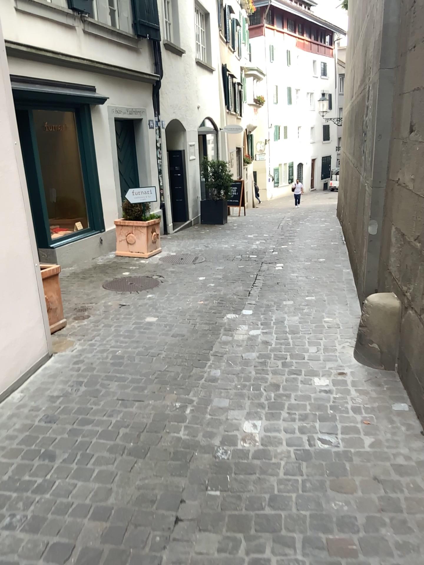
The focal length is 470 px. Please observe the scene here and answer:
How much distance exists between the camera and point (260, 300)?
482 cm

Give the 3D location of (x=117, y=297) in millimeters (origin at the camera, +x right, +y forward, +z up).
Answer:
(-996, 4980, -230)

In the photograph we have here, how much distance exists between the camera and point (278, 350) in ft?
11.7

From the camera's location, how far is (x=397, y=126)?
3.35 meters

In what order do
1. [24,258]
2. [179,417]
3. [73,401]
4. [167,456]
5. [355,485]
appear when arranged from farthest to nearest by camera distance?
[24,258]
[73,401]
[179,417]
[167,456]
[355,485]

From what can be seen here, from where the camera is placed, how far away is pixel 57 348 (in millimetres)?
3641

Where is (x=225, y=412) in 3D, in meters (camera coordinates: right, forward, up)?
(0.08, 2.76, -0.80)

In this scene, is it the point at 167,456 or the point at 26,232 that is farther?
the point at 26,232

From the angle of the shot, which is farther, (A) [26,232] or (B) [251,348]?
(B) [251,348]

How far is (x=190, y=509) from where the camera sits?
78.9 inches

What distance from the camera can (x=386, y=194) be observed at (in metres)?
3.58

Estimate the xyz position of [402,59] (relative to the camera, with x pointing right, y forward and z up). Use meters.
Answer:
(1.33, 3.27, 1.51)

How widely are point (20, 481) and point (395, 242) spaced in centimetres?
286

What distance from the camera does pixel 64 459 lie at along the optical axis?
2342 millimetres

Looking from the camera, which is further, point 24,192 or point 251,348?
point 251,348

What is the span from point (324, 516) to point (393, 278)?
2.07 meters

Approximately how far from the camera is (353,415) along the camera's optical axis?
2.64m

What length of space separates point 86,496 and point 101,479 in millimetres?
127

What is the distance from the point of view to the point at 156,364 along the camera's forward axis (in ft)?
11.2

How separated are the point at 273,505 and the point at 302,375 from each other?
124cm

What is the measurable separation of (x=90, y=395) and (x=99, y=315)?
1.53m

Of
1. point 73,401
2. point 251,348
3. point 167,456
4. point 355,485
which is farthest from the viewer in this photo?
point 251,348

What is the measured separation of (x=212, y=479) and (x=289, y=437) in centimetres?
51
